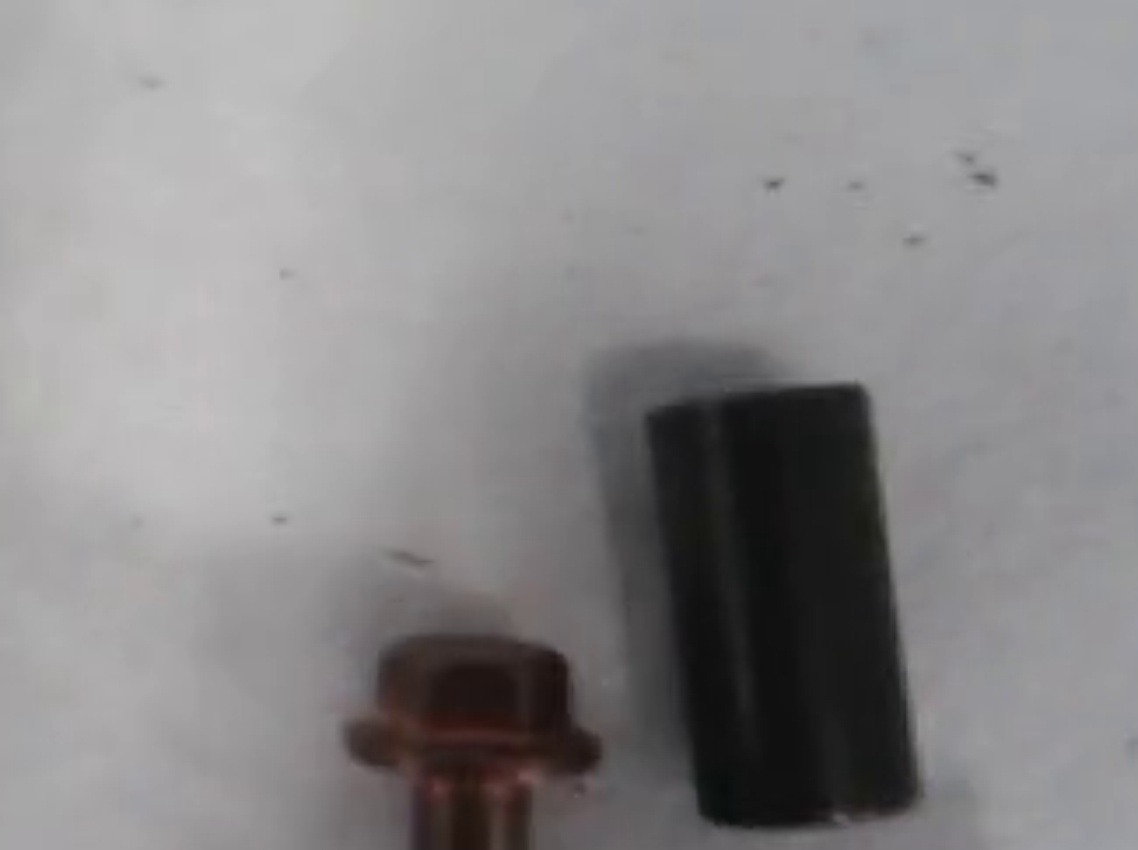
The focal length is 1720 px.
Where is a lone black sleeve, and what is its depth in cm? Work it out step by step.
Pixel: (786, 603)
Edges: (753, 388), (810, 822)
Size in pixels = sqrt((810 - 753)**2 + (822 - 388)**2) = 438 px
Actual size ~ 3.3 cm
Distance = focal length * actual size / size in pixels = 1720 * 3.3 / 438 = 13.0 cm
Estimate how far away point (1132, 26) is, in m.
0.15
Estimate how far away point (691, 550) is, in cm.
13.5
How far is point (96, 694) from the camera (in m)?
0.15
